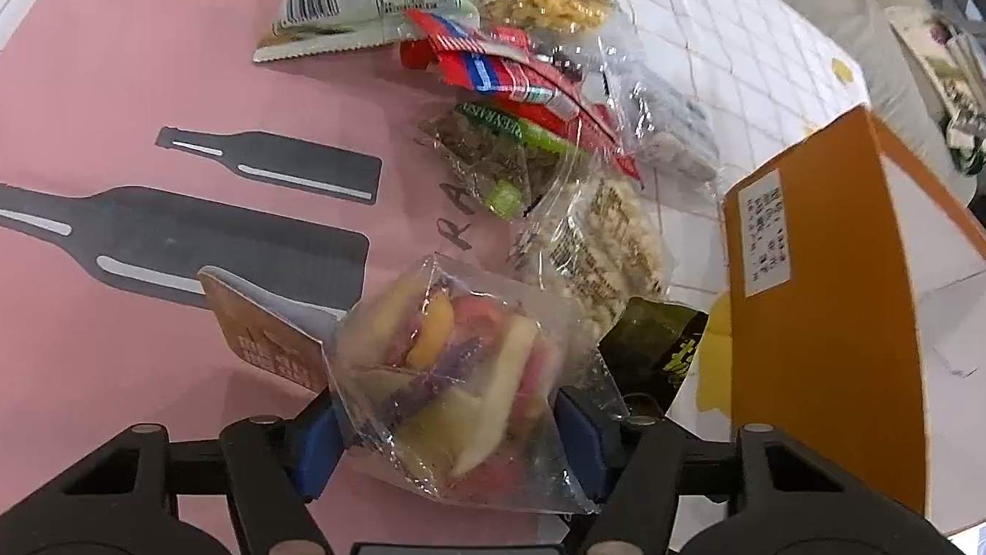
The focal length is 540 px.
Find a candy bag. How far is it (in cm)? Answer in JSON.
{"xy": [445, 365], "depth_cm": 13.2}
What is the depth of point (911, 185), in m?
0.244
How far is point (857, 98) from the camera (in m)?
0.485
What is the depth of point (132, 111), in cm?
20.0
